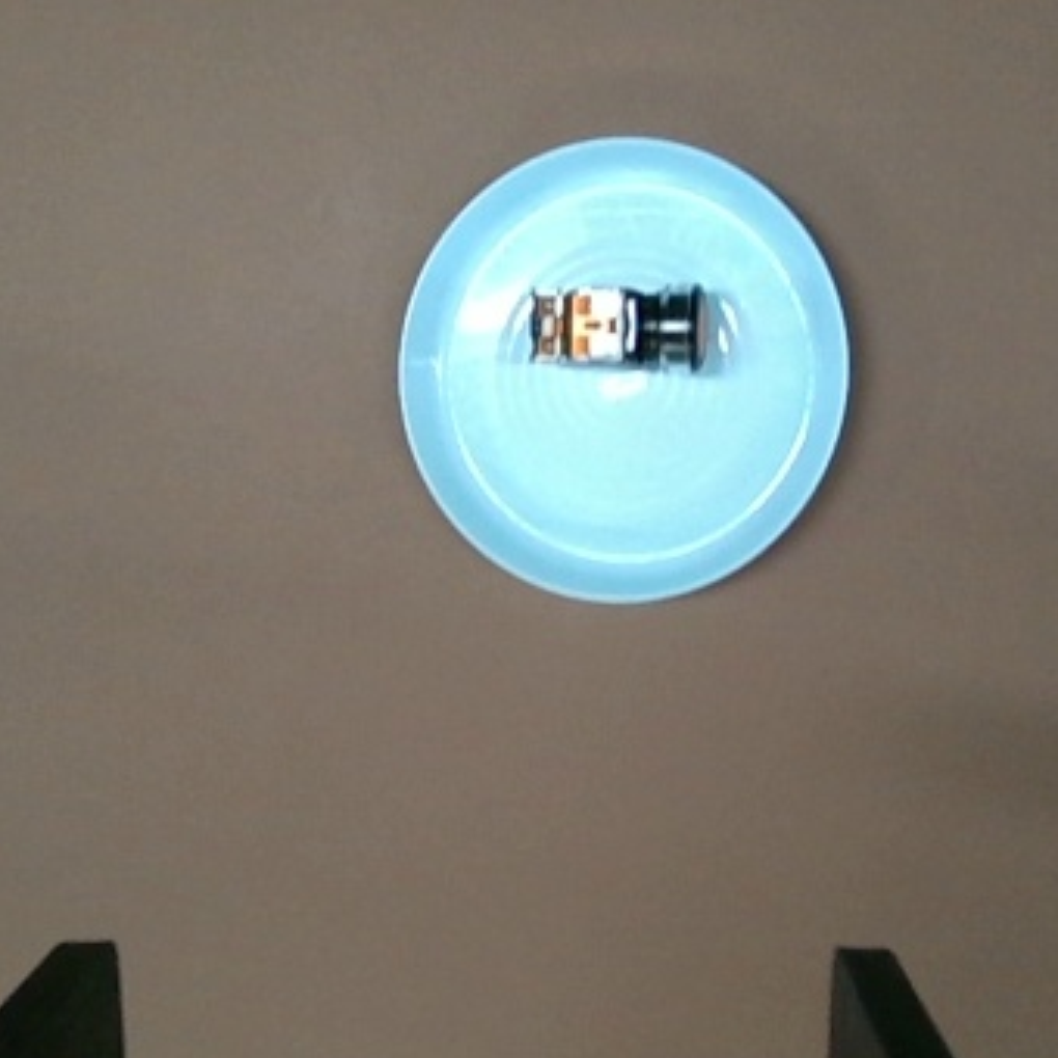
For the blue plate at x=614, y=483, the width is 7.2 inches.
